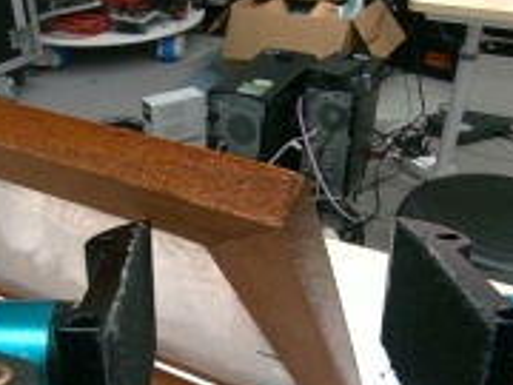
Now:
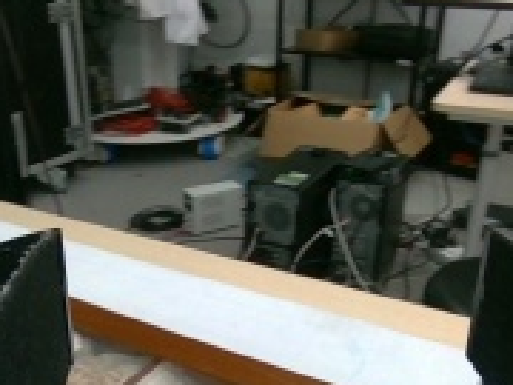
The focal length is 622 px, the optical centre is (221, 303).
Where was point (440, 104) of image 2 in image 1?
[416, 2]
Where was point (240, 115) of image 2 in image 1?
[201, 12]
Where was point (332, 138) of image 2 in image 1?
[299, 38]
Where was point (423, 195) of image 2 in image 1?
[396, 99]
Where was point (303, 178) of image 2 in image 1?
[268, 86]
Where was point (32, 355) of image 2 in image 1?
on the gripper
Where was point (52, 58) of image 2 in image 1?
out of view
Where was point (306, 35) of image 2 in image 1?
out of view
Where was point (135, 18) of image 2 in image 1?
out of view
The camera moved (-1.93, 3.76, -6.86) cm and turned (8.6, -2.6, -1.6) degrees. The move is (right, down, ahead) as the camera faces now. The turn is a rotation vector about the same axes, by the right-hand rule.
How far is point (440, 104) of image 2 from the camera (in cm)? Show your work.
In image 1: (416, 2)
Lens distortion: small
Corrected for the turn = (416, 2) rotated by (-8.6, 2.6, 1.6) degrees = (442, 112)
Parallax in y = 112 - 104 = 8 px, too small to triangulate
Depth ~ 127.7 cm
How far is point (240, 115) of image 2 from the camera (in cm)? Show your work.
In image 1: (201, 12)
Lens distortion: small
Corrected for the turn = (201, 12) rotated by (-8.6, 2.6, 1.6) degrees = (236, 119)
Parallax in x = 236 - 240 = -4 px, too small to triangulate
Depth ~ 325.1 cm
